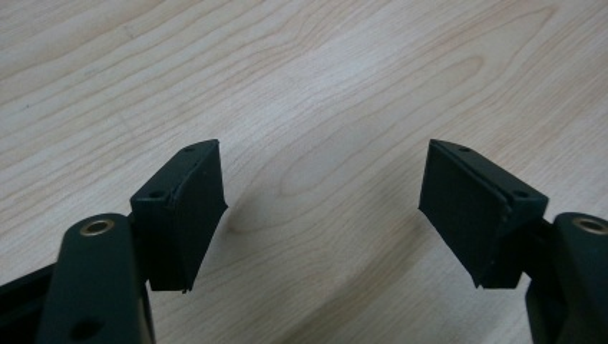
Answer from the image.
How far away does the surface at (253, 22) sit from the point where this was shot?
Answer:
~5.7 inches
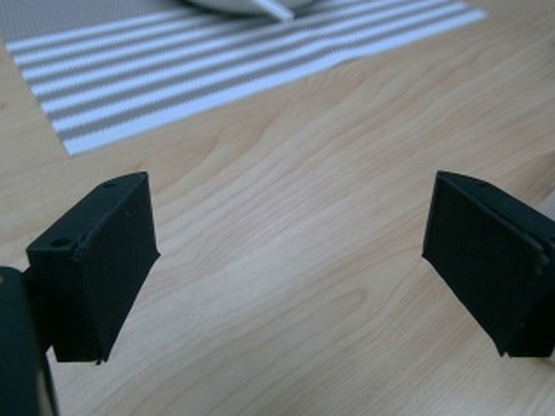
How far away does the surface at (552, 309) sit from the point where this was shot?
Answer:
~2.9 inches
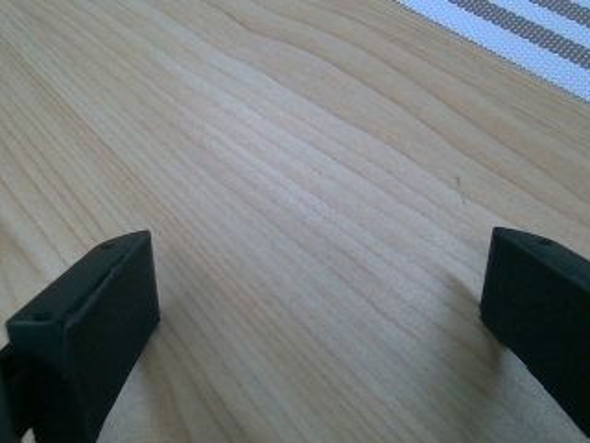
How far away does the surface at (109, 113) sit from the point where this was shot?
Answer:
~5.1 inches
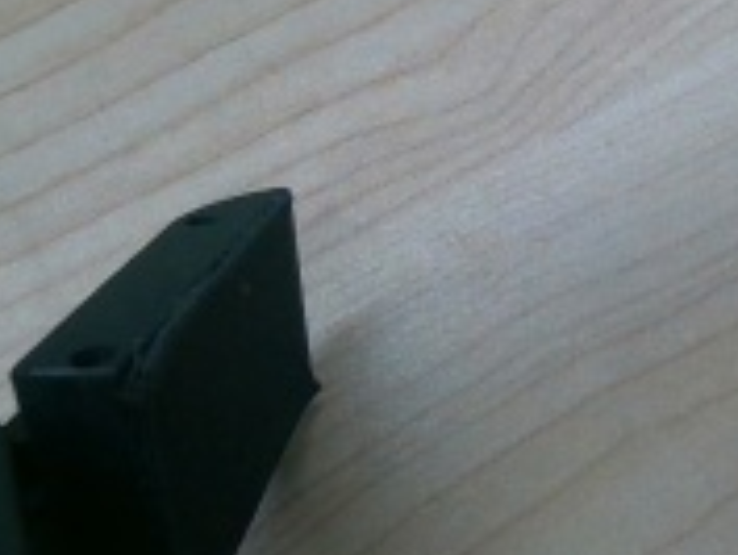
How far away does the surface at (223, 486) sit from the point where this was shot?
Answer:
~3.1 inches
